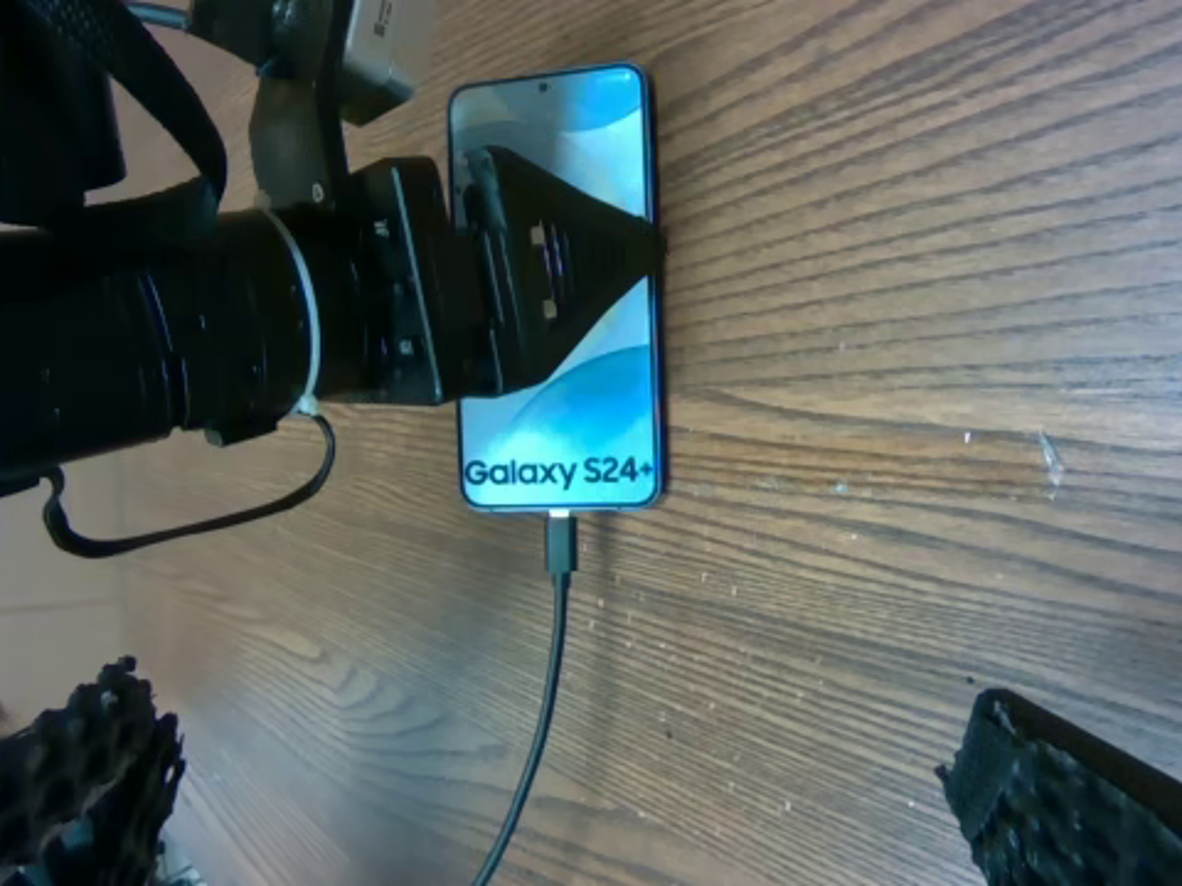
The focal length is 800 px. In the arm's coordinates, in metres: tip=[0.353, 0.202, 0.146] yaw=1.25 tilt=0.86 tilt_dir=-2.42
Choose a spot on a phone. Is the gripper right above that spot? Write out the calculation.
Phone: pixel (562, 441)
Spot straight below the gripper: (1011, 562)
Offset right in the image ≈ -0.141 m
Offset up in the image ≈ 0.028 m
Image right, in the arm's axes = (cos(yaw), sin(yaw)) = (cos(1.25), sin(1.25)) = (0.315, 0.949)
Image up, in the arm's axes = (-sin(yaw), cos(yaw)) = (-0.949, 0.315)
Move = offset right * image right + offset up * image up = -0.141 * (0.315, 0.949) + 0.028 * (-0.949, 0.315) = (-0.071, -0.125) m
New position = tip + move = (0.353, 0.202) + (-0.071, -0.125) = (0.282, 0.077) m
Distance to move = sqrt((-0.071)^2 + (-0.125)^2) = 0.144 m
Lined up (within 0.02 m)? 0.144 >= 0.02, so no
